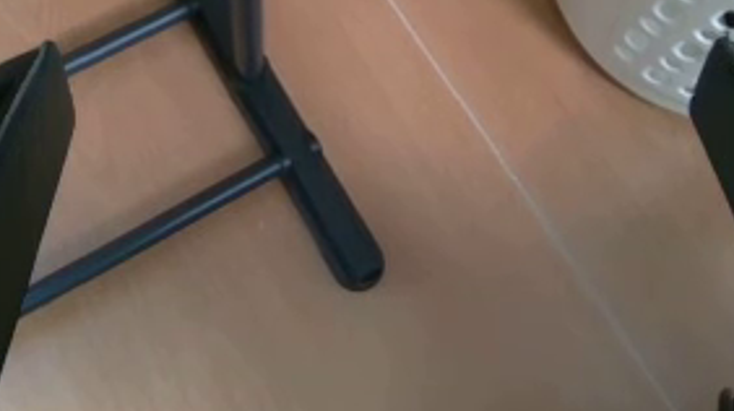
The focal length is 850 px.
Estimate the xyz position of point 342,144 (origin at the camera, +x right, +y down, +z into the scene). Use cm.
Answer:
(-2.2, -5.5, 74.4)

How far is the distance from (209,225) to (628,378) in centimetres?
36.6

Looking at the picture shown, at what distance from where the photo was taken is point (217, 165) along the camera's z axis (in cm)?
72.7

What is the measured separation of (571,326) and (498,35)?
10.51 inches

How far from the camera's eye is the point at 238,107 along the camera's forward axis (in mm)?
740

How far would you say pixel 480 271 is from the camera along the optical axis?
73.2cm

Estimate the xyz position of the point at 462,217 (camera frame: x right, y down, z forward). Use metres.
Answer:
(0.081, 0.008, 0.741)

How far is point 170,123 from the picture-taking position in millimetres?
731

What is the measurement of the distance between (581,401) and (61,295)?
0.427 m

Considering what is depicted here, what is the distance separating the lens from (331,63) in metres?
0.761

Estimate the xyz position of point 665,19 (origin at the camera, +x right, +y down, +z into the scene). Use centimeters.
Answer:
(22.0, -13.8, 62.8)

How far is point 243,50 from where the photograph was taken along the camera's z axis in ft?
2.140

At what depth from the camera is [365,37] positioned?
0.770m

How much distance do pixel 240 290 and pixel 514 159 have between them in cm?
26.2

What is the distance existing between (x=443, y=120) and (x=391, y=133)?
0.049 m

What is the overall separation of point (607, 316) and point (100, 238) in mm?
426

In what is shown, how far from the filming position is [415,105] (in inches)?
29.93

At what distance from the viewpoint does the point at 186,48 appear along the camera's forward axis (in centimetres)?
74.9
